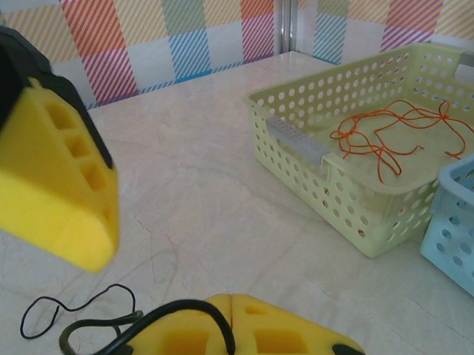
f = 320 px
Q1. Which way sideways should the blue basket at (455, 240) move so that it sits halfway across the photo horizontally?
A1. left

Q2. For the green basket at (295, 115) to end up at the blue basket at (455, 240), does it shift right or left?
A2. right

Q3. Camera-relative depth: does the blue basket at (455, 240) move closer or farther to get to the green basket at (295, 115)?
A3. farther

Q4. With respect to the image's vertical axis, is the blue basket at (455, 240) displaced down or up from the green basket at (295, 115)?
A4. down

